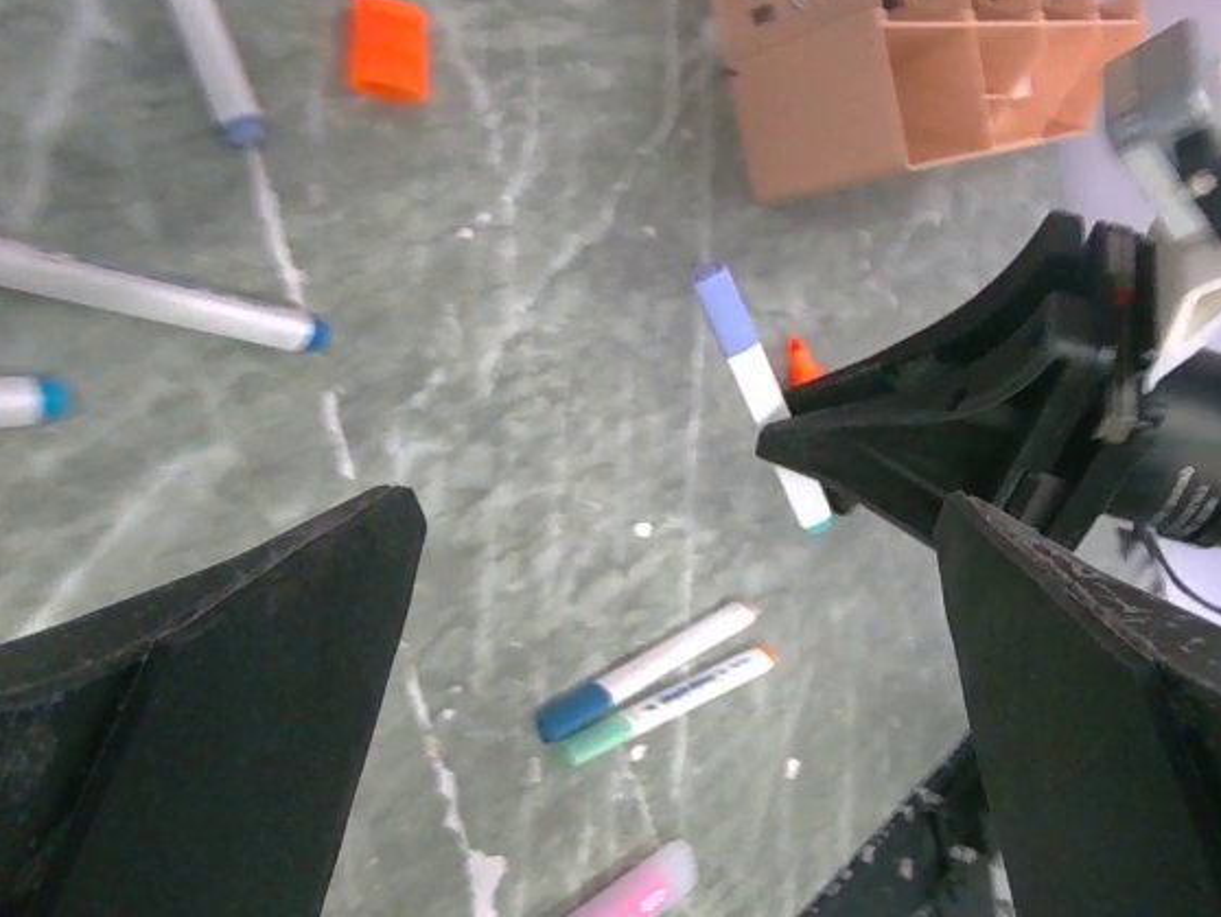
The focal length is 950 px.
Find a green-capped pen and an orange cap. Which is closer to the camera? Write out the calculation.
Green-capped pen: at (670, 705), depth ≈ 40.7 cm
Orange cap: at (386, 47), depth ≈ 32.2 cm
Compare the depths: 32.2 < 40.7
Answer: orange cap
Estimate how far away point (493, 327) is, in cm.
36.1
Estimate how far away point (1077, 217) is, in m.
0.273
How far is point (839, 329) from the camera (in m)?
0.517
